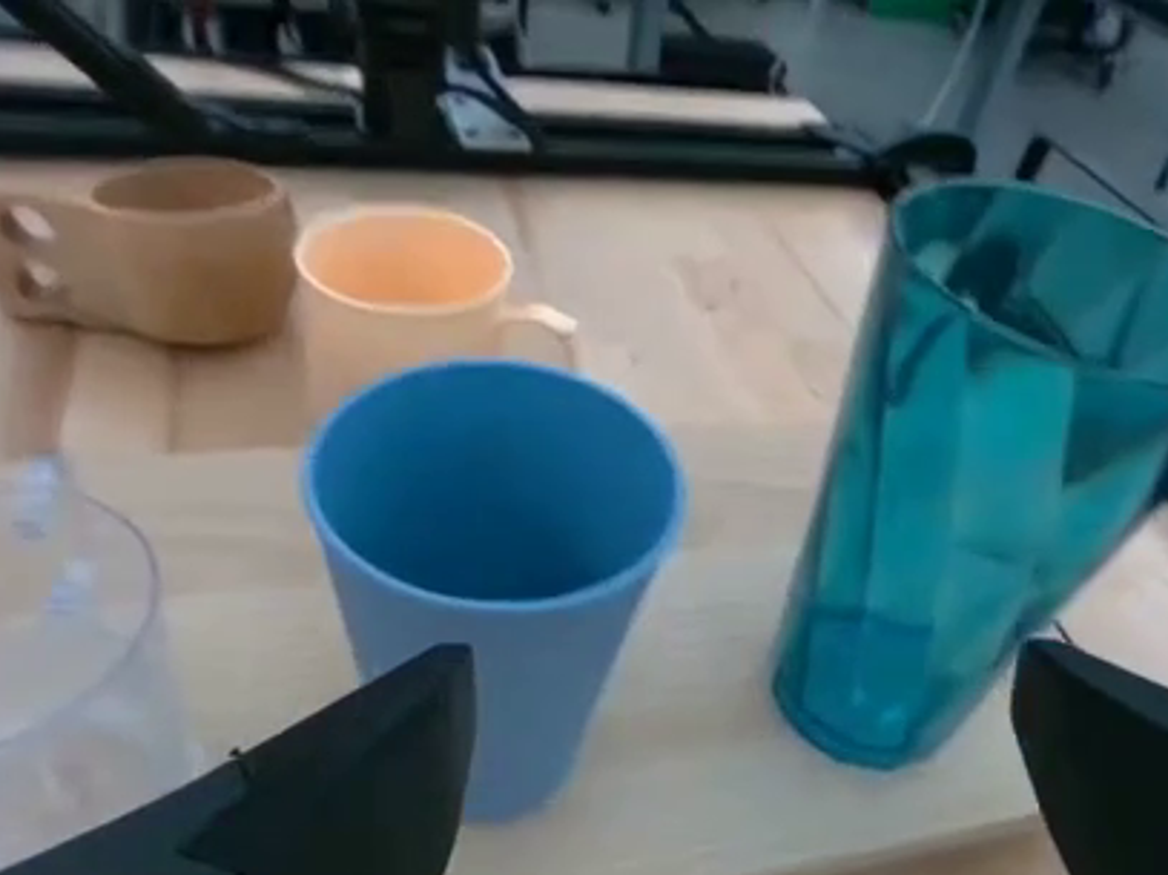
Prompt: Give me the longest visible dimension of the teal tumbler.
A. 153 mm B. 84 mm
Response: A. 153 mm

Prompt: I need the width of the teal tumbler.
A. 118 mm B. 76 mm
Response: B. 76 mm

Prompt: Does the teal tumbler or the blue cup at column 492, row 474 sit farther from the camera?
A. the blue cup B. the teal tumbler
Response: A. the blue cup

